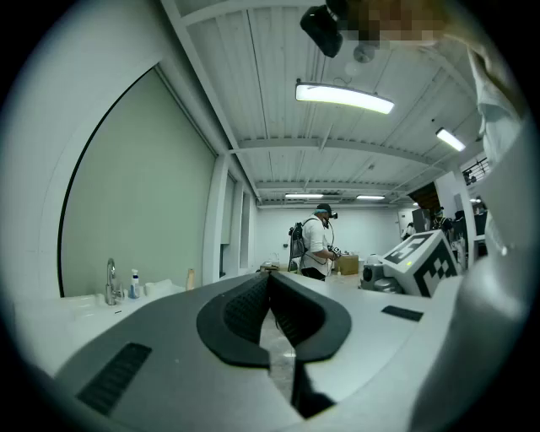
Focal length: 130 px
larger camera distance the spot at (279, 111) or the spot at (244, 194) ... The spot at (244, 194).
depth of the spot at (181, 269) ... 1.10 metres.
the spot at (358, 258) camera depth ... 3.34 metres.
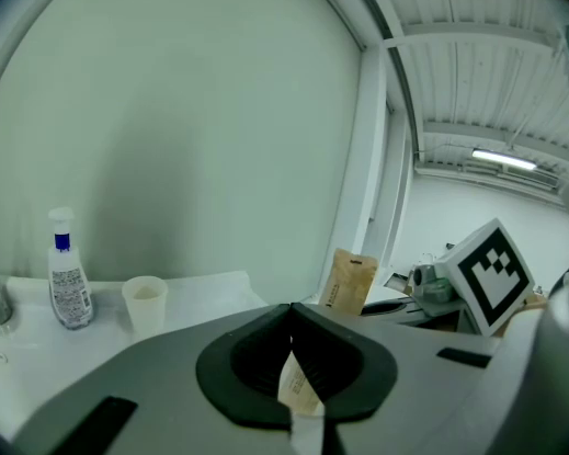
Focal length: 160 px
larger camera distance the spot at (355, 251) or the spot at (204, 206) ... The spot at (355, 251).
depth of the spot at (355, 173) ... 0.95 metres.
the spot at (169, 112) camera depth ... 0.31 metres.
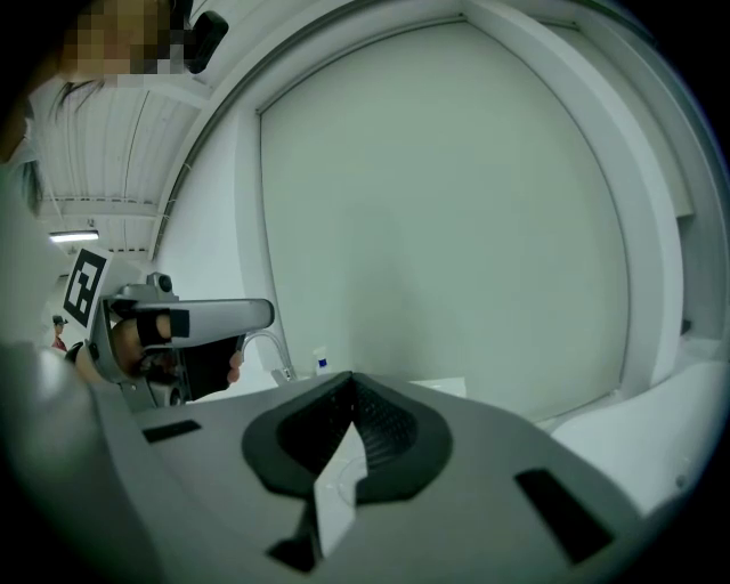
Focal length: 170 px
larger camera distance the spot at (408, 378) or the spot at (288, 338) ... The spot at (288, 338).
depth of the spot at (449, 301) ... 0.48 metres.
the spot at (299, 172) camera depth ... 0.66 metres.
